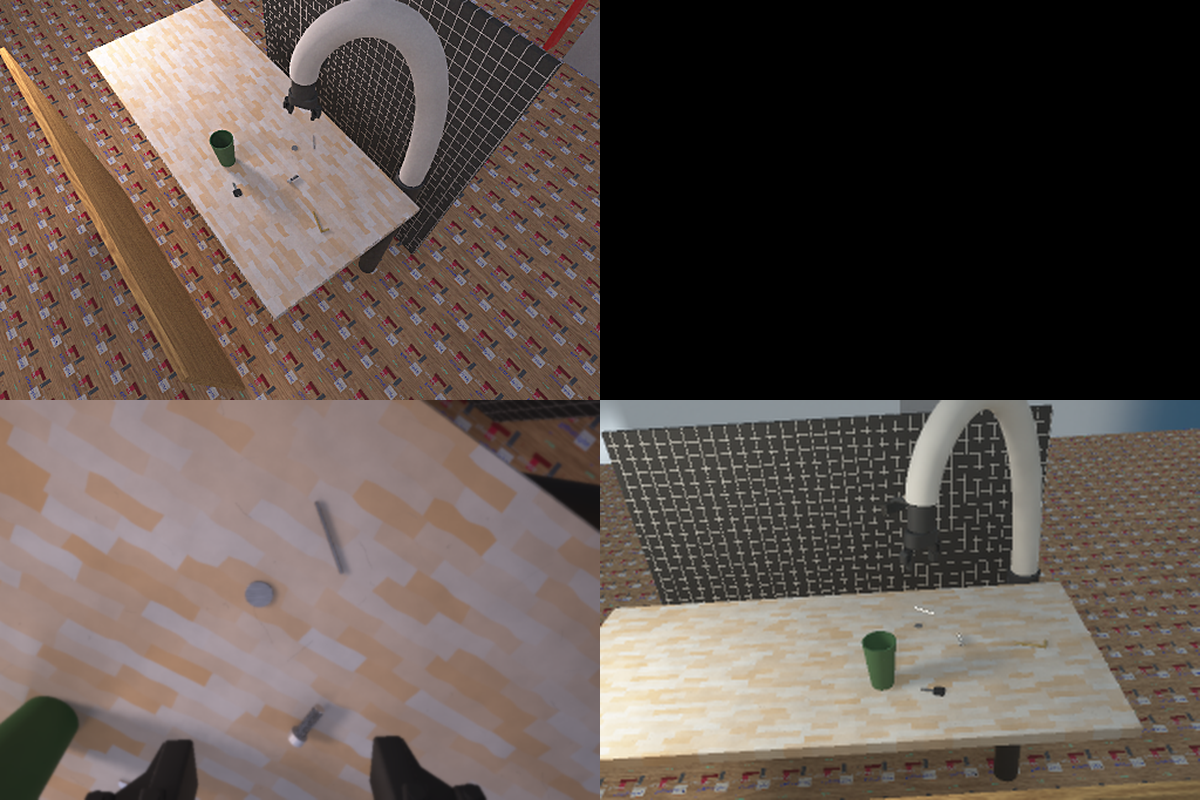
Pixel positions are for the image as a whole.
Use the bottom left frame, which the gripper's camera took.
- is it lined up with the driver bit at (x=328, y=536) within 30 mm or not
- no
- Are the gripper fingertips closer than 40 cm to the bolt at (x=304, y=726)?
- yes
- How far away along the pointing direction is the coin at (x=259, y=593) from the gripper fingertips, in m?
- Roughly 0.160 m ahead of the tips.
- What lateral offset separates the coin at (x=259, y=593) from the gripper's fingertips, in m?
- Approximately 0.016 m left.
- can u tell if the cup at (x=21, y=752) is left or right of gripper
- Left.
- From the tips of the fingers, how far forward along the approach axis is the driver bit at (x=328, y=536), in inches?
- It's 6.2 in.
